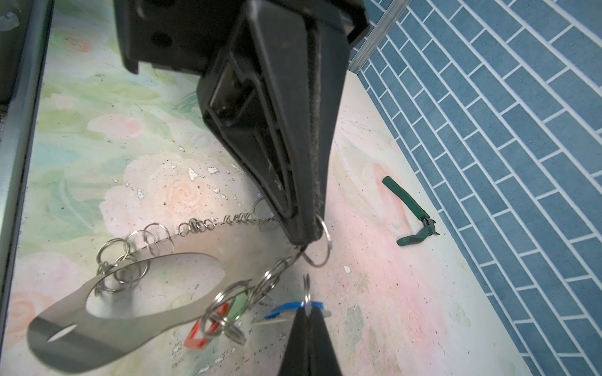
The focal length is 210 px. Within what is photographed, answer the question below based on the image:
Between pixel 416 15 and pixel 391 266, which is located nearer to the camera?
pixel 391 266

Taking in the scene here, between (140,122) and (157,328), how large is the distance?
0.680 feet

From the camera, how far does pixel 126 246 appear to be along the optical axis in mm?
185

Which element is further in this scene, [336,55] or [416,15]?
[416,15]

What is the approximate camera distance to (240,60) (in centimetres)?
7.5

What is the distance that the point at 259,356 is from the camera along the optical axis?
19.9 cm

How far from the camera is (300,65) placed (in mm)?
74

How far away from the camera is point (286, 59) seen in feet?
0.232

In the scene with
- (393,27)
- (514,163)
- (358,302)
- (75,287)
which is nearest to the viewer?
(75,287)

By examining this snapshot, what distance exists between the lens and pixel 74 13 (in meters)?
0.266

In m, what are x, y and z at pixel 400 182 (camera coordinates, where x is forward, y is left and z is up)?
(0.536, -0.237, 0.034)

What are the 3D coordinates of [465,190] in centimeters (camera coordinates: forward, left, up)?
(55.4, -41.4, 1.5)

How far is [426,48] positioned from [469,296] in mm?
625

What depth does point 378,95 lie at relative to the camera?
73.9 centimetres

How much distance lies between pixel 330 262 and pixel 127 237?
0.747ft

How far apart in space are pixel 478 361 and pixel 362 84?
787 millimetres

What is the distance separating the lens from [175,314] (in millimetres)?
181
